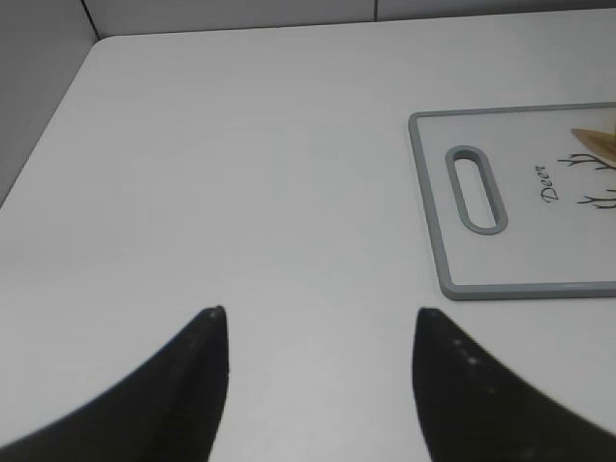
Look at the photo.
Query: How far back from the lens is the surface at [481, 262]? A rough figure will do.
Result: Around 395 mm.
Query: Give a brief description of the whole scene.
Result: A pale board with a grey border and a slot-shaped handle lies on a mostly empty white surface, cut off by the right edge of the view. A tan, pointed shape is partly visible on it, near some dark branching lines. Two dark, blurry gripper fingers reach in from the bottom.
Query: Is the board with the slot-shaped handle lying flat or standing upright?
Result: Lying flat
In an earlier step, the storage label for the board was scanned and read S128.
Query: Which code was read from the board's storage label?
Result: The code read from the storage label was S128.
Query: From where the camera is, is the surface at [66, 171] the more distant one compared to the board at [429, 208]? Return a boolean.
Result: true
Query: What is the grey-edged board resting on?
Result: The board is resting on a plain white surface.
